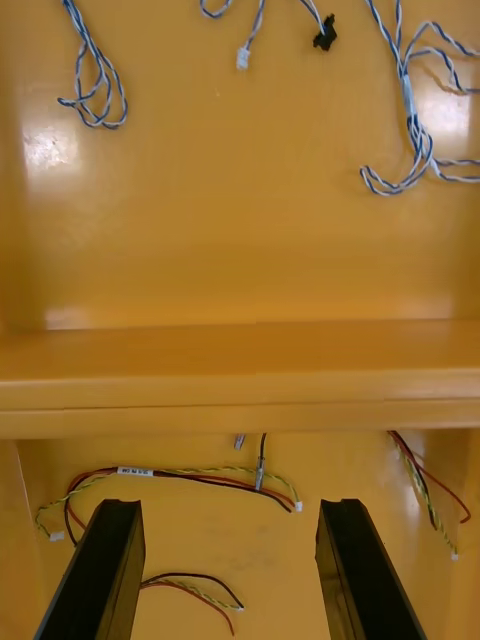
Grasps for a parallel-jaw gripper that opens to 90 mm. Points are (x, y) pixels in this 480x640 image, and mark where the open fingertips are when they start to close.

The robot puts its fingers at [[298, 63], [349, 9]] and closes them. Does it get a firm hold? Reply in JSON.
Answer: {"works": true}

